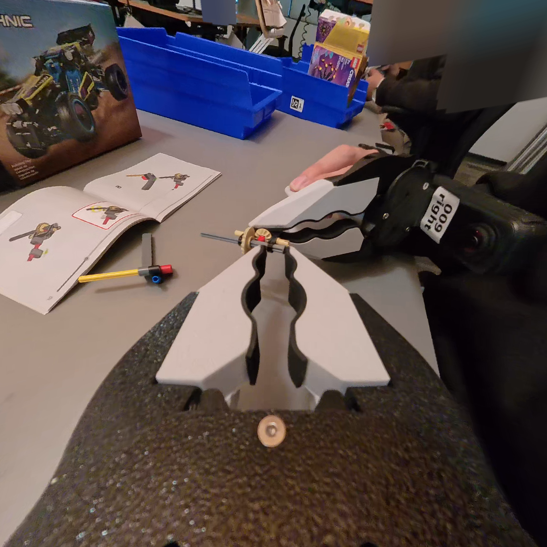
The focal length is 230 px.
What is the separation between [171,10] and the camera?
2.352 metres

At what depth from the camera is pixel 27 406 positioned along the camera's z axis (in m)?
0.134

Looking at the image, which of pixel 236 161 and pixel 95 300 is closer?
pixel 95 300

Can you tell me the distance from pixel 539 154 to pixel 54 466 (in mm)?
4367

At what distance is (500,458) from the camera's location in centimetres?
16.9

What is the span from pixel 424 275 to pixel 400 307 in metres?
0.097

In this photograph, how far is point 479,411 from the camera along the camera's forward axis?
186 millimetres

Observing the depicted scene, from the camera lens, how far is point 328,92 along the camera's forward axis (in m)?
0.600

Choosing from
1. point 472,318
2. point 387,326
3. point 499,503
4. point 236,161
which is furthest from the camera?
point 236,161

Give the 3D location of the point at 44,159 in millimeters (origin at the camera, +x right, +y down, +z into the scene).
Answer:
(-259, -128, 259)

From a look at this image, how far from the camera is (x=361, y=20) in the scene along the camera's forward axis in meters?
0.544

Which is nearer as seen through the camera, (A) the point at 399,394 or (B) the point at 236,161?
(A) the point at 399,394

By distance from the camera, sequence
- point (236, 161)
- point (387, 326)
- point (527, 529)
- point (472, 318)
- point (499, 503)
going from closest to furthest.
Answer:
1. point (499, 503)
2. point (387, 326)
3. point (527, 529)
4. point (472, 318)
5. point (236, 161)

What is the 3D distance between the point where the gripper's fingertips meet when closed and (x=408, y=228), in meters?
0.143

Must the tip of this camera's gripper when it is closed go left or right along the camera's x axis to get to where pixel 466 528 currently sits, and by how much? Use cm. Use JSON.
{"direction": "right", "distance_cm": 3.2}

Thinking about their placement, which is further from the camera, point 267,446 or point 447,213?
point 447,213

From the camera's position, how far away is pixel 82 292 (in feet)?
0.609

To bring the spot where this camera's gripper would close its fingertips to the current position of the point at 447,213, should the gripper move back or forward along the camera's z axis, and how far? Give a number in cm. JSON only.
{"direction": "forward", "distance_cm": 3.2}

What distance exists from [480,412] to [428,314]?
99 millimetres

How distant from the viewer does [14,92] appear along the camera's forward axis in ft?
0.716

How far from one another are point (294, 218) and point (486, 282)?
212 millimetres

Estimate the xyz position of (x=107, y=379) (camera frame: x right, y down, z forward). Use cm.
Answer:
(-4.6, 3.0, 6.4)

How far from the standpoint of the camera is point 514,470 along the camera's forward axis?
0.161 m

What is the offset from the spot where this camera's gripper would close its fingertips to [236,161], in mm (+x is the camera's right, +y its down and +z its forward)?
(-61, -170, 225)

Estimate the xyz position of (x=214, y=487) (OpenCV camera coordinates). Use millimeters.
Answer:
(-11, 39, 42)

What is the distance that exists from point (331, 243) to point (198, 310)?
13.2 cm

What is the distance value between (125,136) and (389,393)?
1.460 ft
